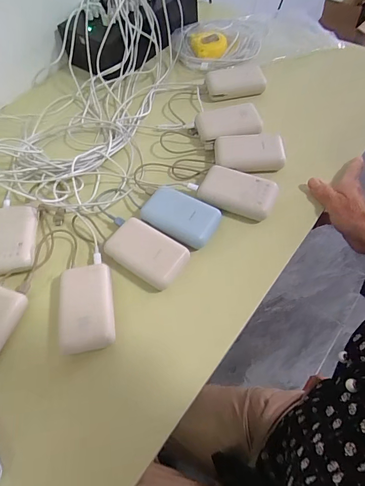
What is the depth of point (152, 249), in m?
0.41
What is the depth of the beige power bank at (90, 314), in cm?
38.3
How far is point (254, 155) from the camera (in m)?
0.48
